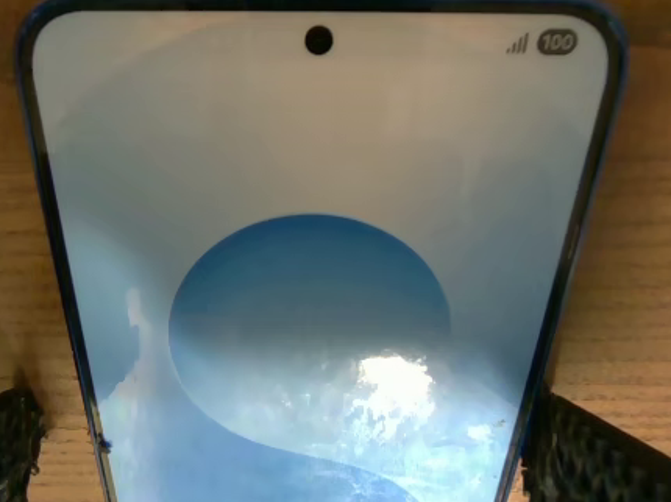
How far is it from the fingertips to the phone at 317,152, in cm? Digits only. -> 5.3
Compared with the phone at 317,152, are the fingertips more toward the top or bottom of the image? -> bottom
